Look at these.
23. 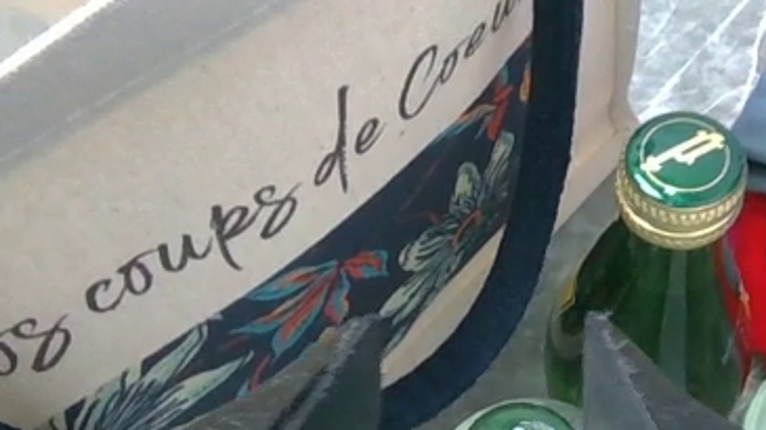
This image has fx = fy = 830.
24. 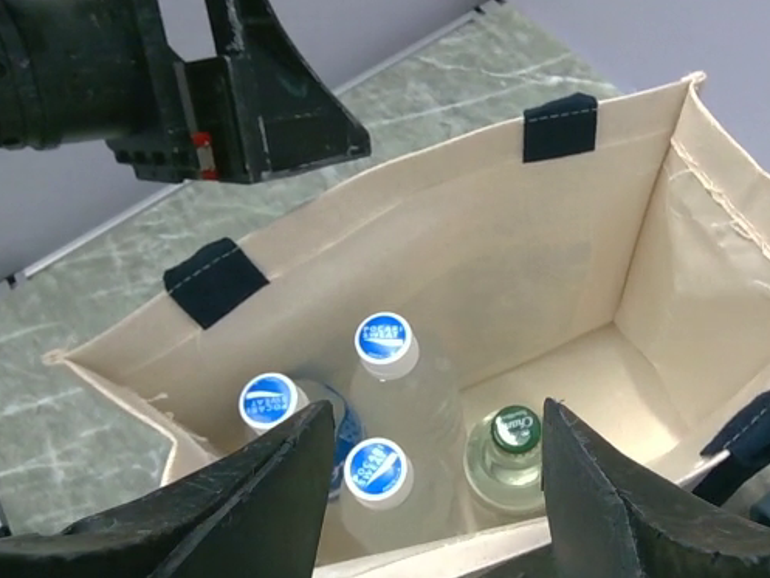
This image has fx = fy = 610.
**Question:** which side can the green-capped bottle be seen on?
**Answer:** right

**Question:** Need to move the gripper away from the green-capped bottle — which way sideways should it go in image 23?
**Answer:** left

